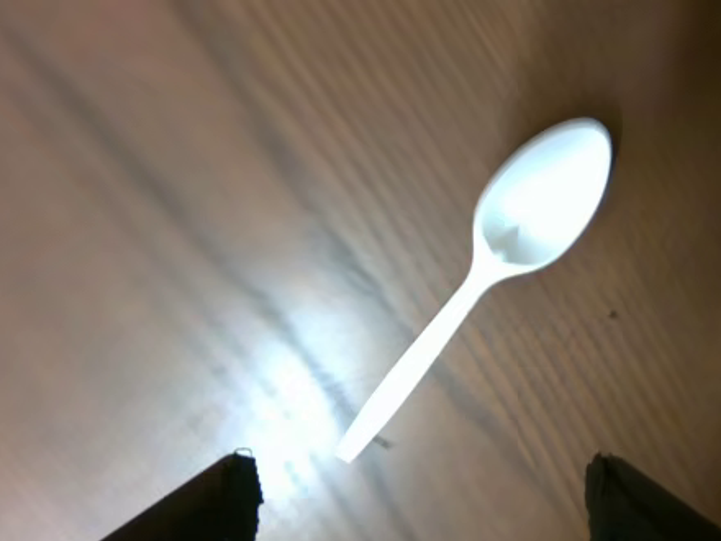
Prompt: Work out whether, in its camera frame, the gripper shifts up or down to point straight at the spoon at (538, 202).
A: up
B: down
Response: A

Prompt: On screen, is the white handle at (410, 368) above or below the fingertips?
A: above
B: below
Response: A

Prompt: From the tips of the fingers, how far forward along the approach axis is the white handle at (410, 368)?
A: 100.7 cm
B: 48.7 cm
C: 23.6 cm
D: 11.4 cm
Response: D

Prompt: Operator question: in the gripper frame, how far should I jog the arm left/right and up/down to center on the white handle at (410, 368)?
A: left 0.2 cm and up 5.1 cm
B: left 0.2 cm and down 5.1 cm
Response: B

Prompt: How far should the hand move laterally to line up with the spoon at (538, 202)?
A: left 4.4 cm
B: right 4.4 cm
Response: B

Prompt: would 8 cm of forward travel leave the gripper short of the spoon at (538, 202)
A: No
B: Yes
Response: B

